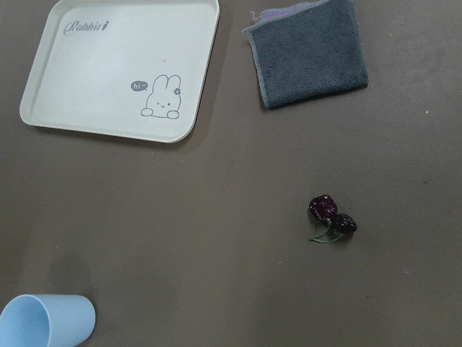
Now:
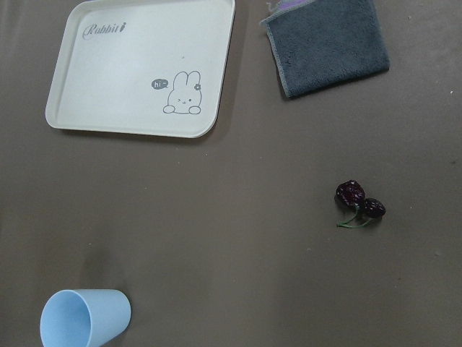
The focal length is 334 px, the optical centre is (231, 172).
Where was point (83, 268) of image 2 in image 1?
[48, 271]
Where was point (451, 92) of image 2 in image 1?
[427, 112]
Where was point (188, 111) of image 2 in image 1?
[166, 115]
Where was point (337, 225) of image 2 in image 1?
[308, 240]
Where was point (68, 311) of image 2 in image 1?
[29, 316]
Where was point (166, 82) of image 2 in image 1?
[146, 84]
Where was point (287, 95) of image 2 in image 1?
[266, 106]
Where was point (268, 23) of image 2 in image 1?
[251, 32]
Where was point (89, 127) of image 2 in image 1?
[64, 126]
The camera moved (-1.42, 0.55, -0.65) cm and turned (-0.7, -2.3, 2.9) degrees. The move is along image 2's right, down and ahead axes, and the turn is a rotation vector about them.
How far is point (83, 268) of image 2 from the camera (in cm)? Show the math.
Same point in image 1: (48, 271)
Lens distortion: small
Without the rotation = (48, 271) rotated by (0.7, 2.3, -2.9) degrees = (71, 273)
Parallax in x = 71 − 83 = -12 px
Pixels from centre = 71 − 231 = -160 px
Depth = (focal length × move right − pixels from centre × move ahead) ÷ parallax = (334 × (-1.42) − (-160) × (-0.65)) ÷ (-12) = (-474.28 − 104) ÷ (-12) = -578.28 ÷ (-12) = 48.2 cm
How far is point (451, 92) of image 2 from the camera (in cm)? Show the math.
Same point in image 1: (427, 112)
Lens distortion: small
Without the rotation = (427, 112) rotated by (0.7, 2.3, -2.9) degrees = (442, 96)
Parallax in x = 442 − 451 = -9 px, too small to triangulate
Depth ≈ 35.3 cm
